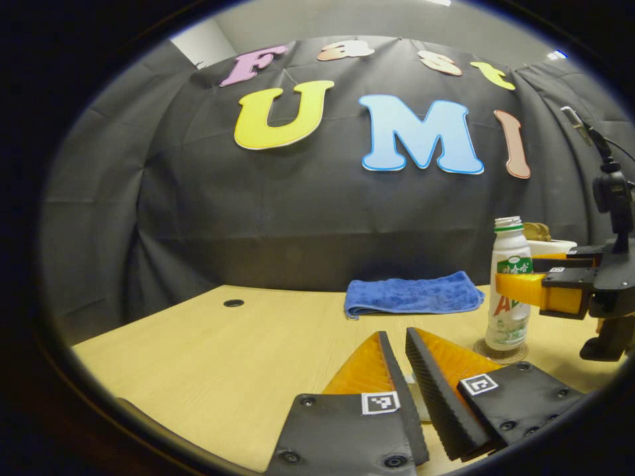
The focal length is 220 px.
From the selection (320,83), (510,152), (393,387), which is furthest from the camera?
(320,83)

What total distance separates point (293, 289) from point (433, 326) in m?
0.44

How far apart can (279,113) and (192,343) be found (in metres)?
0.78

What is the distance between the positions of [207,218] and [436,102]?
0.92m

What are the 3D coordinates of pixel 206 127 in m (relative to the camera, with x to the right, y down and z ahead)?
(-0.455, -0.479, 0.624)

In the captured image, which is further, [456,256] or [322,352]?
[456,256]

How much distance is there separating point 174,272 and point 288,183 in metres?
0.57

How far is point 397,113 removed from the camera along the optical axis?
54.0cm

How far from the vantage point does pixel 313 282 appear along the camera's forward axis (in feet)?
2.06

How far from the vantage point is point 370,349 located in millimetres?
110

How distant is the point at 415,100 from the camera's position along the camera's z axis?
0.52m

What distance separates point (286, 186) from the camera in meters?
0.61

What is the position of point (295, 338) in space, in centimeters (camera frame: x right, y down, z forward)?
(-4.7, 21.0, 34.5)

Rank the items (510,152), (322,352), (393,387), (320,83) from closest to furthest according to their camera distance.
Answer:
1. (393,387)
2. (322,352)
3. (510,152)
4. (320,83)

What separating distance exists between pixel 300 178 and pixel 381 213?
0.874 ft

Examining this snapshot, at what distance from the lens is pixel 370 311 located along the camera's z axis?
44.1 cm

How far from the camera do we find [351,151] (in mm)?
581

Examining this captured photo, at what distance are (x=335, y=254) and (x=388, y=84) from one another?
0.73 metres

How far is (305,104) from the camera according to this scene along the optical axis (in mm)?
589

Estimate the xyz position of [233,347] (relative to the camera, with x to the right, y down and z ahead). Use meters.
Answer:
(-0.155, 0.213, 0.300)

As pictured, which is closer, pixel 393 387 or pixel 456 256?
pixel 393 387

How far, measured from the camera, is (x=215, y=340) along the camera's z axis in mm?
318

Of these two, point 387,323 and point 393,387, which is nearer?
point 393,387
